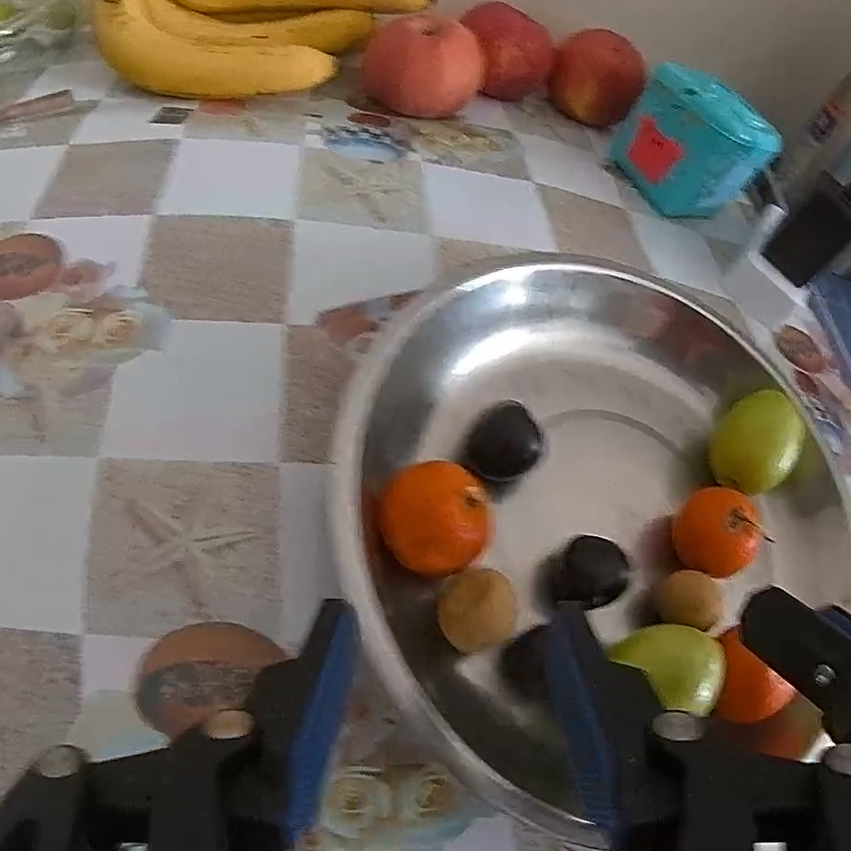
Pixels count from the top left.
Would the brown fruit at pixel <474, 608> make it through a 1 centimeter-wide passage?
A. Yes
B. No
B
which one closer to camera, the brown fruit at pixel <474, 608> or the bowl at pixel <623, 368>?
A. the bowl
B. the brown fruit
B
